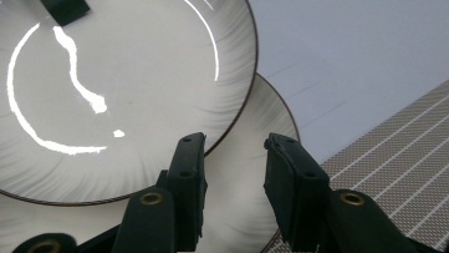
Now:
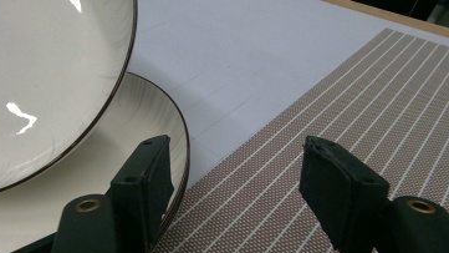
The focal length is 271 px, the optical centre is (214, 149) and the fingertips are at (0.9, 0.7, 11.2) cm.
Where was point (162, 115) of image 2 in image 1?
[263, 112]
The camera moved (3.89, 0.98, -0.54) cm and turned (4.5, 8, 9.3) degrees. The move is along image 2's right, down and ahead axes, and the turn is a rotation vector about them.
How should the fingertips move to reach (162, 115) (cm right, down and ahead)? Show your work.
Match in image 1: (263, 112)
Lens distortion: small
Corrected for the turn = (263, 112) rotated by (-4.5, -8, -9.3) degrees = (220, 130)
Shift in x = 220 − 162 = 58 px
Pixels from centre = 220 − 214 = 6 px
Depth = (focal length × move right − pixels from centre × move ahead) / shift = (271 × 3.89 − 6 × (-0.54)) / 58 = (1054.19 − (-3.24)) / 58 = 1057.43 / 58 = 18.2 cm
Right of the camera = (x − centre x) × depth / focal length = (162 − 214) × 18.2 / 271 = -3.5 cm
Down from the camera = (y − centre y) × depth / focal length = (115 − 149) × 18.2 / 271 = -2.3 cm
From the fingertips = (right, down, depth) − fingertips = (-3.5, -2.3, 18.2) − (0.9, 0.7, 11.2) = (-4.4, -3.0, 7.0) cm
Would closing now pinch that exact spot? no
